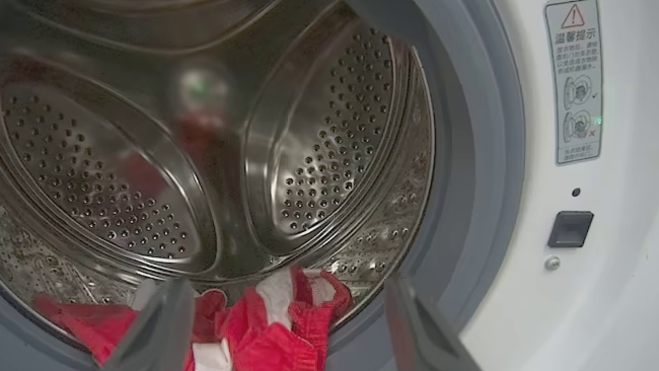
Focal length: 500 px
The photo places the clothes near <272, 350> at a depth of 32.6 cm.
The photo places the spot at <615, 93> at a depth of 27.0 cm.
The photo places the spot at <240, 177> at a depth of 61.1 cm.
The photo places the spot at <462, 225> at a depth of 28.4 cm.
The photo places the spot at <655, 292> at a depth of 30.3 cm.
The photo places the spot at <224, 46> at a depth of 54.4 cm.
